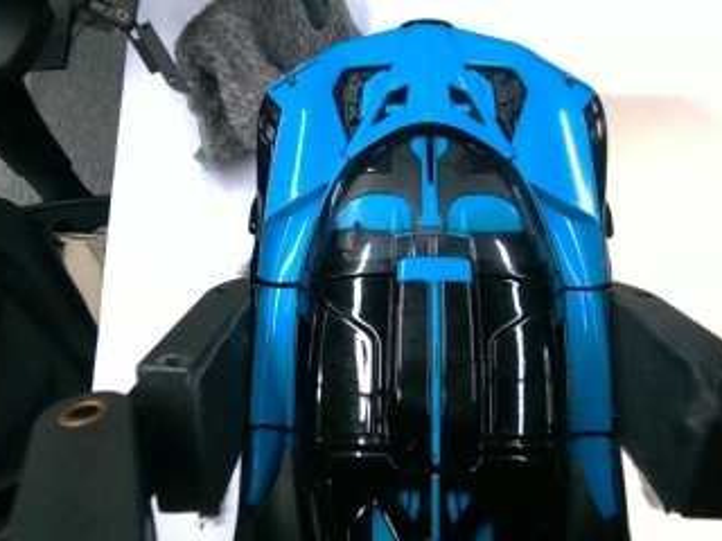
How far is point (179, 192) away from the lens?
35.7 centimetres

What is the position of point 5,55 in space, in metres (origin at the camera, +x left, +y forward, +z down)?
(0.258, 0.363, -0.157)

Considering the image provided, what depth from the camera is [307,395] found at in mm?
80

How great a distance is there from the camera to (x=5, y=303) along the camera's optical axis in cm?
39.2

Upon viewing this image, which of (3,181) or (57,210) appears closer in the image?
(57,210)

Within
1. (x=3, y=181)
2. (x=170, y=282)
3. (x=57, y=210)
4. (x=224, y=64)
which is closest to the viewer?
(x=224, y=64)

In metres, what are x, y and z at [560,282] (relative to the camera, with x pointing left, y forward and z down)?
(-0.034, 0.082, 0.002)

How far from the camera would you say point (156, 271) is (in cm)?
34.0

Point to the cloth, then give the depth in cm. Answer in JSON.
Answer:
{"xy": [249, 68], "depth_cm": 28.6}

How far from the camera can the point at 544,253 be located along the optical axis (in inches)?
3.26

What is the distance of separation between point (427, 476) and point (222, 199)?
1.023 feet

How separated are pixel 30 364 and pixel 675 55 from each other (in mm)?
557

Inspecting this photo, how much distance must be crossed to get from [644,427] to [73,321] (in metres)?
0.43

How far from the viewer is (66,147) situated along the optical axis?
3.767 ft

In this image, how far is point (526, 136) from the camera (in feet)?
0.28

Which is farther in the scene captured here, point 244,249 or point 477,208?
point 244,249

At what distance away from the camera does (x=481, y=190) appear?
8.5 cm
